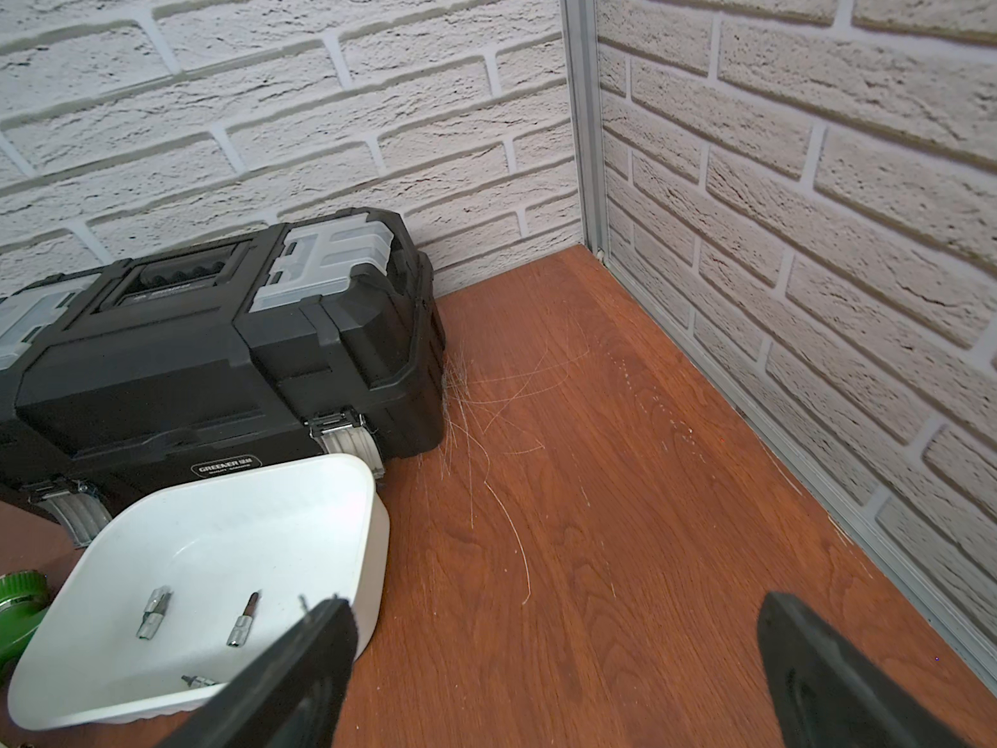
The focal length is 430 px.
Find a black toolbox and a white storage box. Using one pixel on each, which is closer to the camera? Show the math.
Black toolbox: pixel (155, 372), depth ≈ 32.9 cm
White storage box: pixel (279, 532), depth ≈ 40.3 cm
Comparison: 32.9 < 40.3
Answer: black toolbox
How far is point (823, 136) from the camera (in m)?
0.289
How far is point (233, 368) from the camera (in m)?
0.328
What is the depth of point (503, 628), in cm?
33.2
